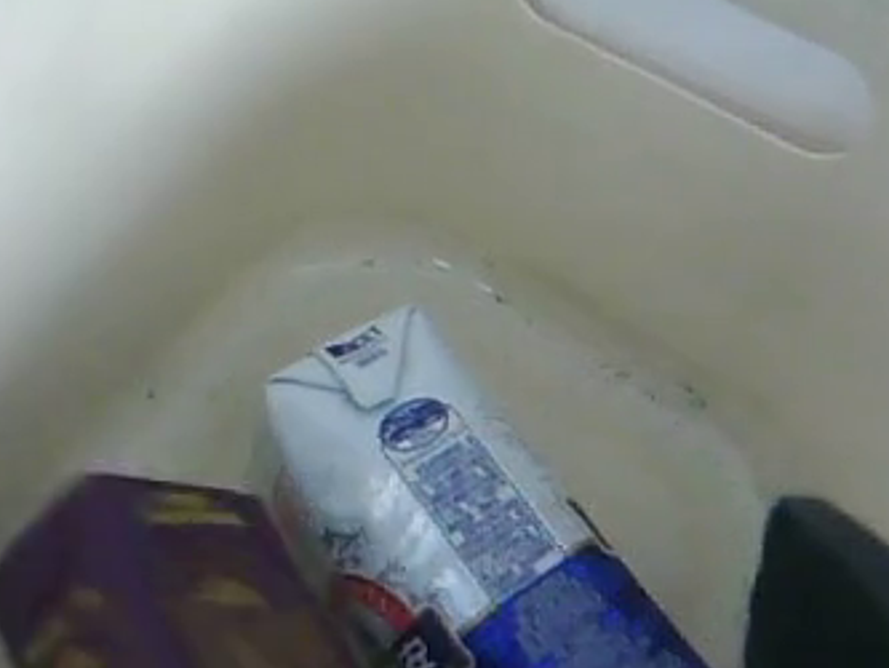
forward gap from the fingertips along the gripper's axis to the circle bin located at column 767, row 215: 6 in.
the circle bin located at column 767, row 215 left-right relation to gripper: Right.
